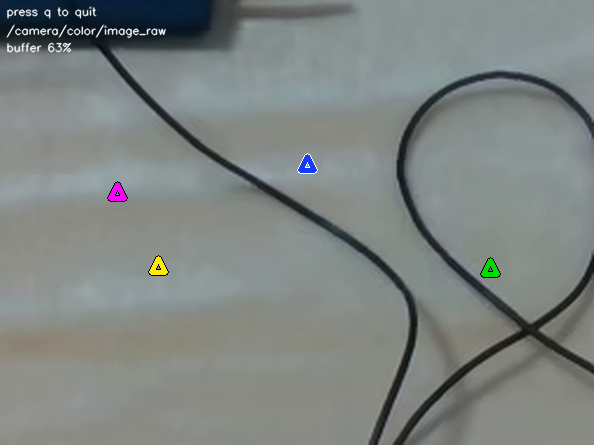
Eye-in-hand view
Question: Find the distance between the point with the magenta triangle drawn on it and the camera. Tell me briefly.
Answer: 46.1 centimeters from the camera.

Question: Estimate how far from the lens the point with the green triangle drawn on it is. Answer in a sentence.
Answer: It's roughly 44.0 centimeters from the lens.

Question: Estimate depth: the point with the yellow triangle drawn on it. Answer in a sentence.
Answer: It's roughly 44.4 centimeters from the lens.

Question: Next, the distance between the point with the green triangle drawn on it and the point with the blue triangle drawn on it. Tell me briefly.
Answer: approx 7.1 centimeters

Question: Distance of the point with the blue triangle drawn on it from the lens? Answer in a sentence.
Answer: I'd say 46.6 centimeters.

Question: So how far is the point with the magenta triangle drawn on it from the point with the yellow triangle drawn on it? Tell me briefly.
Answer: Roughly 3.3 centimeters.

